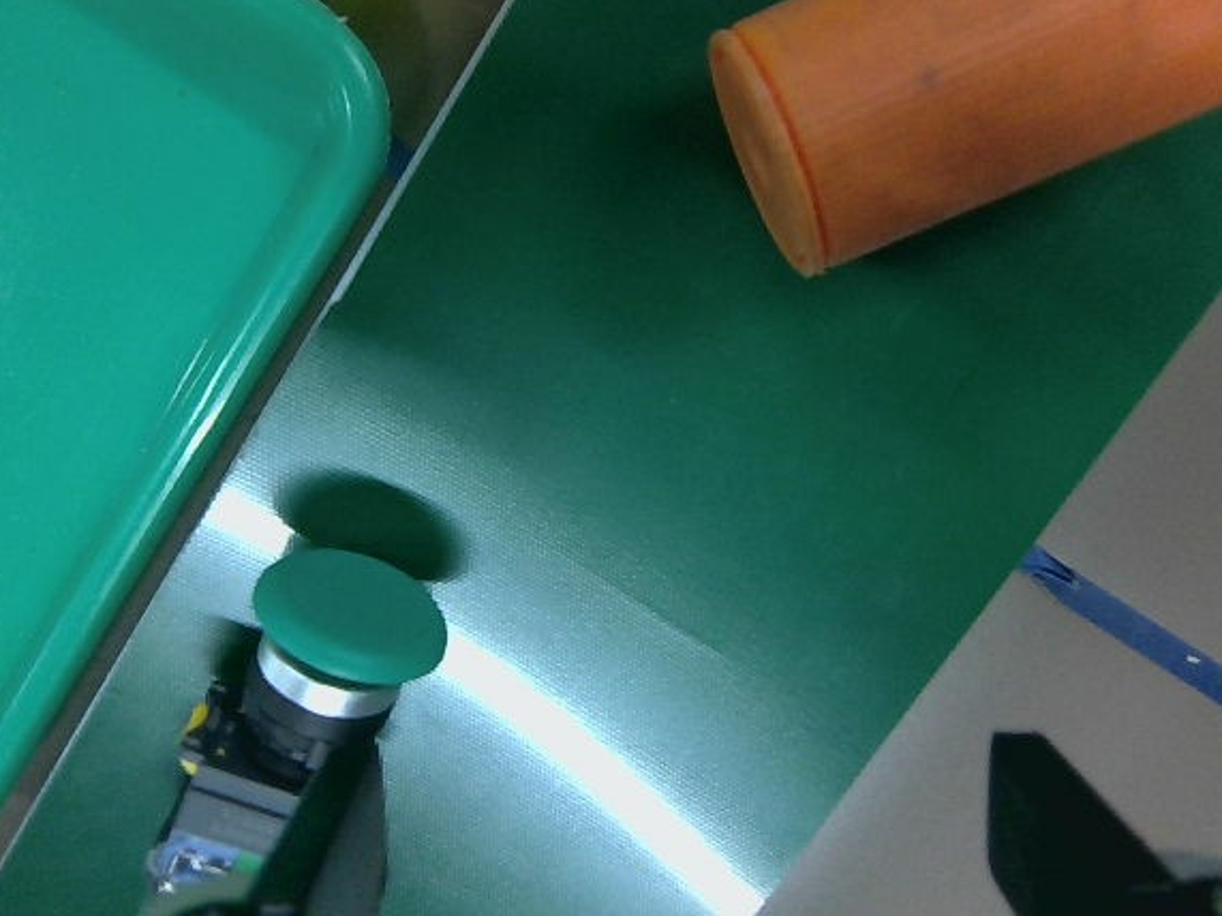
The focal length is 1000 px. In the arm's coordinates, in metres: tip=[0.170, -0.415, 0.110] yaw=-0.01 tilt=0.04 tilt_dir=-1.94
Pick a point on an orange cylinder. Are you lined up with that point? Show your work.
Orange cylinder: pixel (987, 82)
Going straight down, the gripper lands at: (664, 636)
Gap right in the picture ≈ 0.049 m
Gap up in the picture ≈ 0.105 m
Picture right, in the arm's axes = (cos(yaw), sin(yaw)) = (cos(-0.01), sin(-0.01)) = (1.000, -0.010)
Picture up, in the arm's axes = (-sin(yaw), cos(yaw)) = (0.010, 1.000)
Move = gap right * picture right + gap up * picture up = 0.049 * (1.000, -0.010) + 0.105 * (0.010, 1.000) = (0.050, 0.105) m
Target = tip + move = (0.170, -0.415) + (0.050, 0.105) = (0.220, -0.310) m
Length of the move = sqrt(0.050^2 + 0.105^2) = 0.116 m
Lined up (within 0.02 m)? 0.116 >= 0.02, so no
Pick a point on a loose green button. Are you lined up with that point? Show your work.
Loose green button: pixel (334, 670)
Going straight down, the gripper lands at: (664, 636)
Gap right in the picture ≈ -0.063 m
Gap up in the picture ≈ 0.003 m
Picture right, in the arm's axes = (cos(yaw), sin(yaw)) = (cos(-0.01), sin(-0.01)) = (1.000, -0.010)
Picture up, in the arm's axes = (-sin(yaw), cos(yaw)) = (0.010, 1.000)
Move = gap right * picture right + gap up * picture up = -0.063 * (1.000, -0.010) + 0.003 * (0.010, 1.000) = (-0.063, 0.004) m
Target = tip + move = (0.170, -0.415) + (-0.063, 0.004) = (0.107, -0.411) m
Length of the move = sqrt((-0.063)^2 + 0.004^2) = 0.063 m
Lined up (within 0.02 m)? 0.063 >= 0.02, so no
